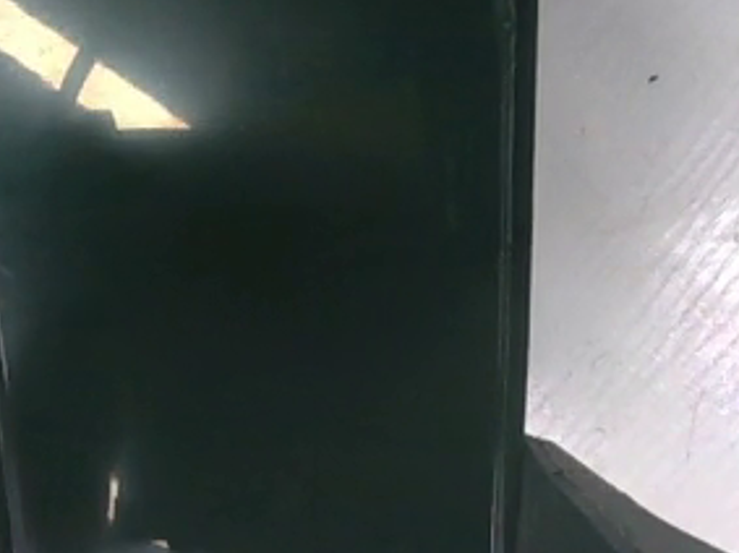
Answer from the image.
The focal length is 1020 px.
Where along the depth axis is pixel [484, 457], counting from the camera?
139 millimeters.
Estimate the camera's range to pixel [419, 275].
132 millimeters.
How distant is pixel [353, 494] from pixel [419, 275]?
31 millimeters.
